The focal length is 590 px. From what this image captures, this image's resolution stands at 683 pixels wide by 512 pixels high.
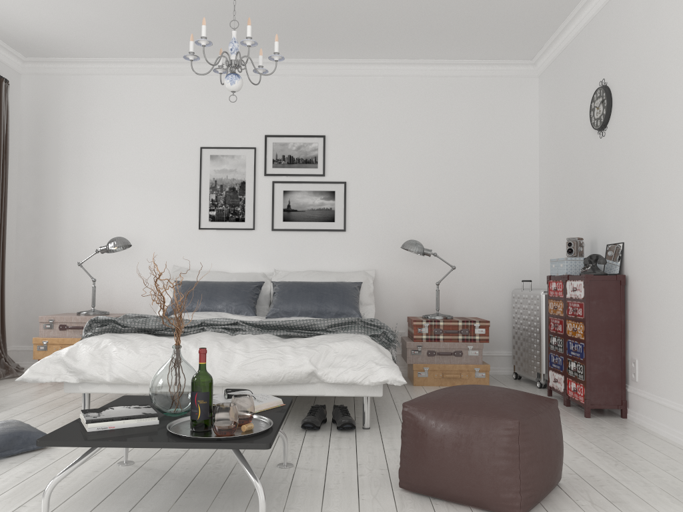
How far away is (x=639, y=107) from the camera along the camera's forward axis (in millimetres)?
3768

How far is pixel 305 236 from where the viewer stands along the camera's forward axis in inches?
226

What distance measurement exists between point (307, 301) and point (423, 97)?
7.75 ft

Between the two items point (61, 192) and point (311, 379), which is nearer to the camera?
point (311, 379)

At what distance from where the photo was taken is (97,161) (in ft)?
19.1

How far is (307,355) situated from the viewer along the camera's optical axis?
11.1ft

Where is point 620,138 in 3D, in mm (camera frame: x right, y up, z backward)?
(1899, 801, -4023)

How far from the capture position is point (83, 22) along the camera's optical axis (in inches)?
196

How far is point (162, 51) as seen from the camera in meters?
5.57

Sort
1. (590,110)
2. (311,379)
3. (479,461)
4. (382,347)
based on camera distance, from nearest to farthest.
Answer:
1. (479,461)
2. (311,379)
3. (382,347)
4. (590,110)

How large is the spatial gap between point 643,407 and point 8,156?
18.3 ft

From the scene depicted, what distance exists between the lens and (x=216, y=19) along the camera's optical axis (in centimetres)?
488

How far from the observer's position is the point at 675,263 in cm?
334

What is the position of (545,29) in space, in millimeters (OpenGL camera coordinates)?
(1735, 1922, -5020)

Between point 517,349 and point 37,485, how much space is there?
158 inches

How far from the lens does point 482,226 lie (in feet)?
18.8

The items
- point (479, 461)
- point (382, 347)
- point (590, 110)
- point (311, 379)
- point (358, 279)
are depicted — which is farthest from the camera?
point (358, 279)

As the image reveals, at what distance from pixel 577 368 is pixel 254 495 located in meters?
2.54

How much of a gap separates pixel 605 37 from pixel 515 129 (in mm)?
1547

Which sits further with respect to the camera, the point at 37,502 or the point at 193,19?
the point at 193,19

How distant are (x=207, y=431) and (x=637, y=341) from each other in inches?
112

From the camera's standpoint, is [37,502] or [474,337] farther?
[474,337]

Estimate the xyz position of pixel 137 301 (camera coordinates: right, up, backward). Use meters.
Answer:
(-1.98, -0.44, -5.74)
